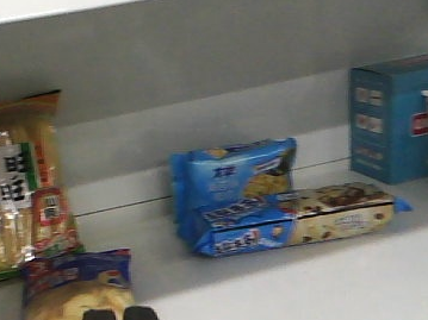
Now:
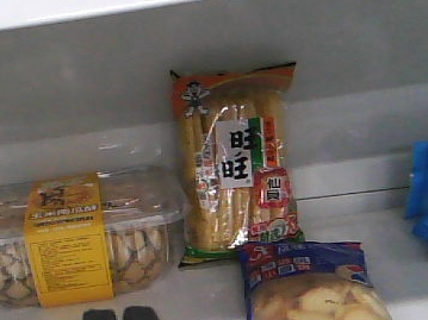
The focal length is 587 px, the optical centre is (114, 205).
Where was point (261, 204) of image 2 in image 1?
[42, 222]
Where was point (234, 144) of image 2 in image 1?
[9, 168]
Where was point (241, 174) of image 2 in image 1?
[19, 196]
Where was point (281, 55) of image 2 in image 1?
[52, 82]
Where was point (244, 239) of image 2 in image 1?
[31, 257]
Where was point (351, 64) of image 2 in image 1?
[112, 89]
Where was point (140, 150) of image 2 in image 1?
out of view
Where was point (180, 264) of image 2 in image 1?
out of view
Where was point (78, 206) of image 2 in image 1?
out of view
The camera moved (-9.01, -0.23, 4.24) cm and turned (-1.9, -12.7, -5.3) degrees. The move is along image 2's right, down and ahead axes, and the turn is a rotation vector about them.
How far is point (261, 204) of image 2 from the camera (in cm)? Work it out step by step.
Same point in image 1: (42, 222)
Lens distortion: small
With the camera's turn undone = (42, 222) rotated by (1.9, 12.7, 5.3) degrees = (172, 202)
Parallax in x = 172 - 261 = -89 px
Pixels from centre = 172 - 114 = 58 px
Depth = (focal length * move right - pixels from centre * move ahead) / parallax = (587 * (-9.01) - 58 * 4.24) / (-89) = (-5288.87 - 245.92) / (-89) = -5534.79 / (-89) = 62.2 cm
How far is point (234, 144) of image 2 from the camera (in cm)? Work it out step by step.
Same point in image 1: (9, 168)
Lens distortion: small
With the camera's turn undone = (9, 168) rotated by (1.9, 12.7, 5.3) degrees = (145, 146)
Parallax in x = 145 - 234 = -89 px
Pixels from centre = 145 - 114 = 31 px
Depth = (focal length * move right - pixels from centre * move ahead) / parallax = (587 * (-9.01) - 31 * 4.24) / (-89) = (-5288.87 - 131.44) / (-89) = -5420.31 / (-89) = 60.9 cm
